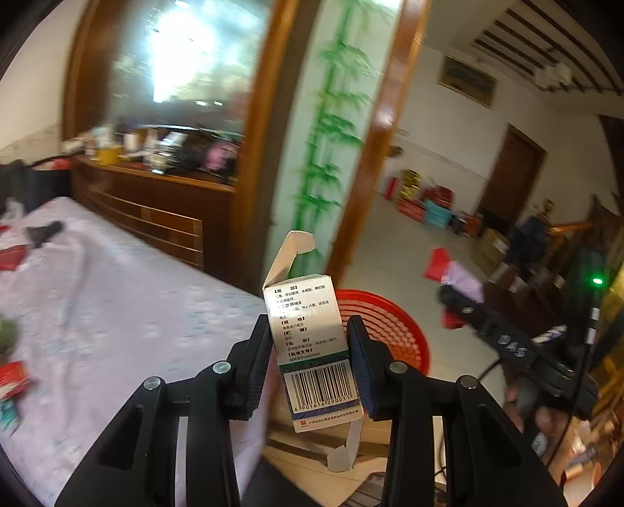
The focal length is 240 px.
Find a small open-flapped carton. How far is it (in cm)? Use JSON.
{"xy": [312, 343], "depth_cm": 10.6}
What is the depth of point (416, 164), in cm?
337.2
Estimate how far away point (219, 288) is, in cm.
37.5
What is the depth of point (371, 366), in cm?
8.1
